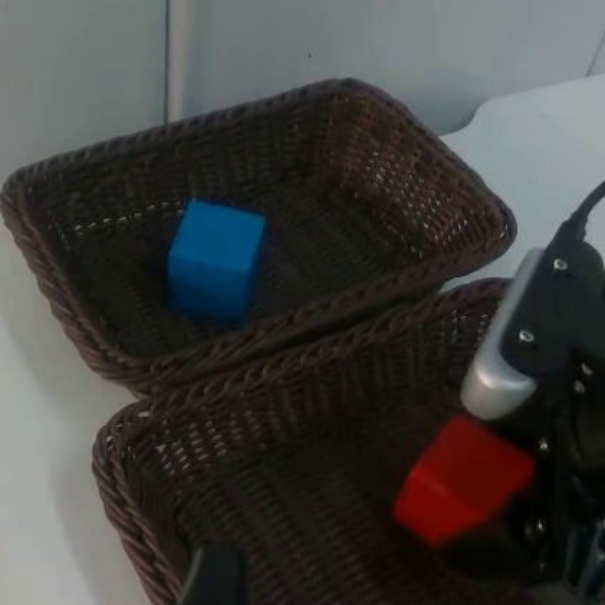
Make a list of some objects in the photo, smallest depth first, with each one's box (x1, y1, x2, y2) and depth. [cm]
1. blue cube: [168, 201, 264, 323]; 52.8 cm
2. brown wicker basket: [1, 80, 514, 392]; 64.0 cm

